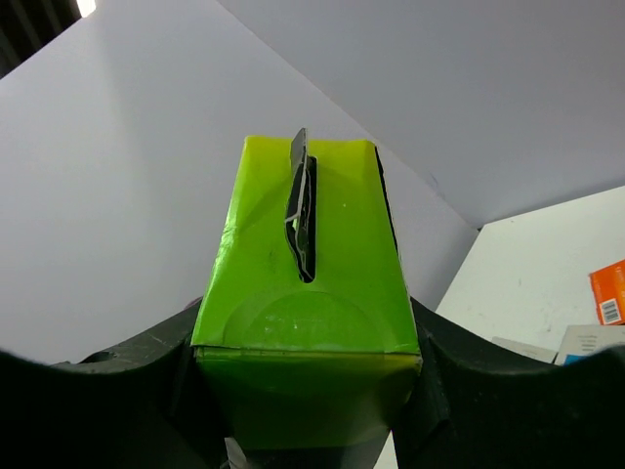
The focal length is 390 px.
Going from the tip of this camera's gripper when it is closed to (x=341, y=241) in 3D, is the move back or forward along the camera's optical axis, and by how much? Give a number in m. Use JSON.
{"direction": "back", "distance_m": 0.045}

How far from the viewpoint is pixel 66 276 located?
661mm

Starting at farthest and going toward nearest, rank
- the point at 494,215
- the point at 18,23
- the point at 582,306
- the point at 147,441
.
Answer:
1. the point at 18,23
2. the point at 494,215
3. the point at 582,306
4. the point at 147,441

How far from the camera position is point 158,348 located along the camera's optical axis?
0.264 feet

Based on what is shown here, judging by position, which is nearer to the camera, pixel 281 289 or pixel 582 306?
pixel 281 289

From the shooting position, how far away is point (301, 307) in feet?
0.288

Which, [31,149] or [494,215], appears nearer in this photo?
[31,149]

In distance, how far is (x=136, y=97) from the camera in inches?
29.41

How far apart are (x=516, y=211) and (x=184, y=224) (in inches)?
26.95

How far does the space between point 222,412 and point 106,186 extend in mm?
717

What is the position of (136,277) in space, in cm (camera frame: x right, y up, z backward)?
(-31.6, -8.1, -69.3)

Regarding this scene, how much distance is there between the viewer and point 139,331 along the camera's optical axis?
2.226 feet

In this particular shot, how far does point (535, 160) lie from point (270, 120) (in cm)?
52.1

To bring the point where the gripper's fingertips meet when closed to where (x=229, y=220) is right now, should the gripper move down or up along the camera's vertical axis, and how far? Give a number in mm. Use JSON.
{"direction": "up", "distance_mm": 22}

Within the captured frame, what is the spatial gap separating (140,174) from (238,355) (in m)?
0.728

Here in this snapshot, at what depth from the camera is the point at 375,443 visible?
0.342 feet

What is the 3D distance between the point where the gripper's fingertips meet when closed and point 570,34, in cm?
56.7

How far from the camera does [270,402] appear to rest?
9.0 cm

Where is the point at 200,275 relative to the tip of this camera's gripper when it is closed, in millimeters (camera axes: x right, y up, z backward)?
(-205, -61, -579)

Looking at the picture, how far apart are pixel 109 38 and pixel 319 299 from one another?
2.851 feet

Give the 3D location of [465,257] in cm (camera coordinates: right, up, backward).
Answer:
(37.2, -5.8, -92.1)

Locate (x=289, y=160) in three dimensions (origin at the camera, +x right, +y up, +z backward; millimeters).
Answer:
(-7, 24, -130)

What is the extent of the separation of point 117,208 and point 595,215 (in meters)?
0.822

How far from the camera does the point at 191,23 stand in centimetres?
80.8

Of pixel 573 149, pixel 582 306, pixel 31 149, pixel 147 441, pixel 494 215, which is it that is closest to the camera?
pixel 147 441

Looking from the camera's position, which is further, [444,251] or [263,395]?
[444,251]

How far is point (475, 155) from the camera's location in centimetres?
76.2
